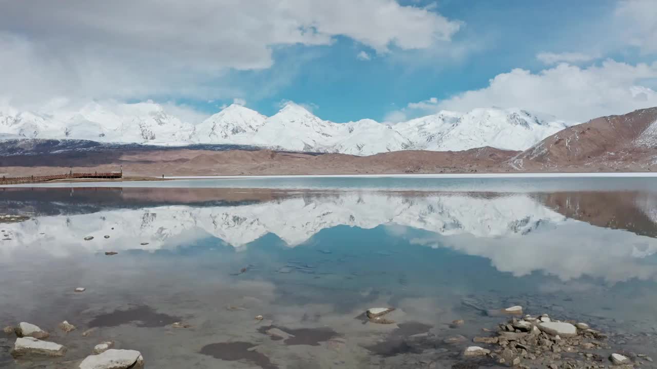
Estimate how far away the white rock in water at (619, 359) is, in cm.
866.4
